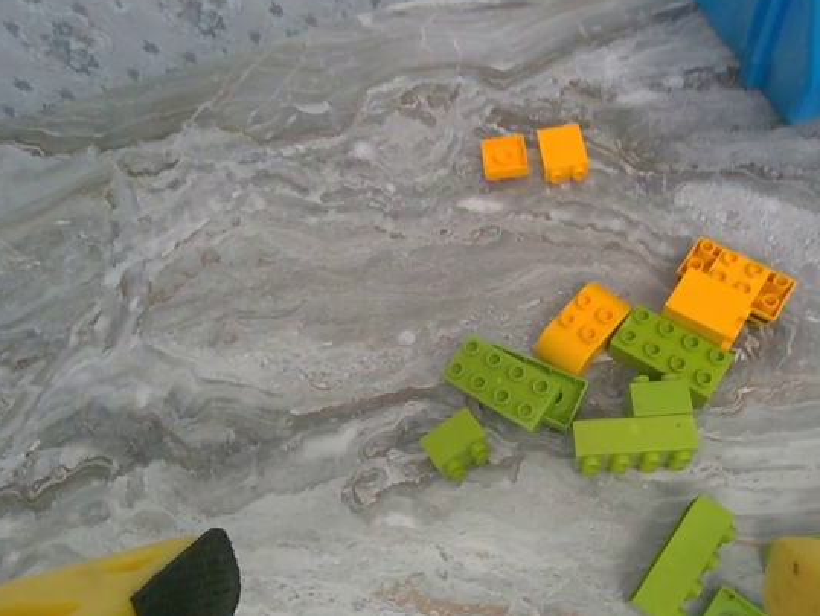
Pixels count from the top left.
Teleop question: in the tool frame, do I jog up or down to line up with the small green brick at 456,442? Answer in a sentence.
Go down.
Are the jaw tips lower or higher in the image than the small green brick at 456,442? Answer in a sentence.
The jaw tips are lower in the image.
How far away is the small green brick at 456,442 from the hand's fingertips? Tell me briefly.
Looks like 23.0cm.
